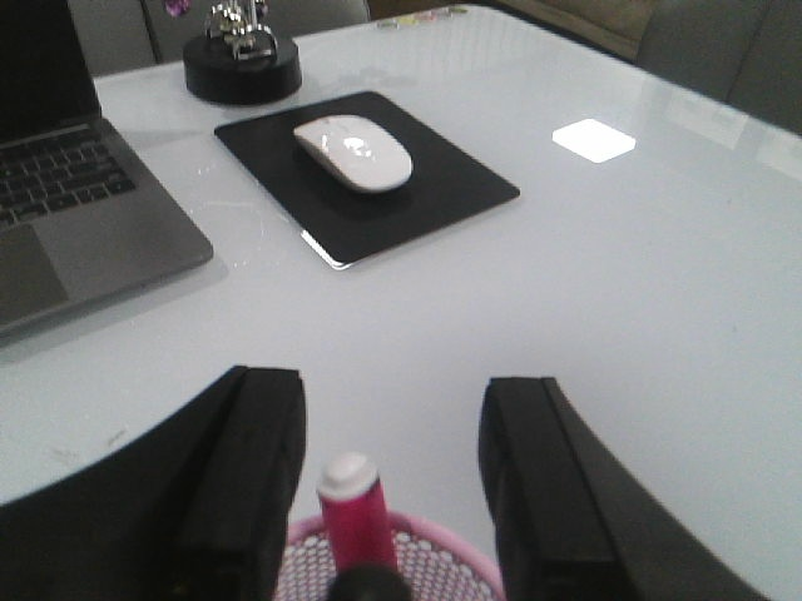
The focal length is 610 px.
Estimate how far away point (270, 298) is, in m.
0.367
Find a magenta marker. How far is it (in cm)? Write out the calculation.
Location: (348, 488)
Edges: (325, 520), (385, 507)
Span in the image = sqrt((385 - 325)^2 + (520 - 507)^2) = 61 px
Physical span: about 1.4 cm
Depth = focal length * physical span / span in the image = 610 * 1.4 / 61 = 14.0 cm
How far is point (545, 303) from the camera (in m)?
0.379
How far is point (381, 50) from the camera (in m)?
0.679
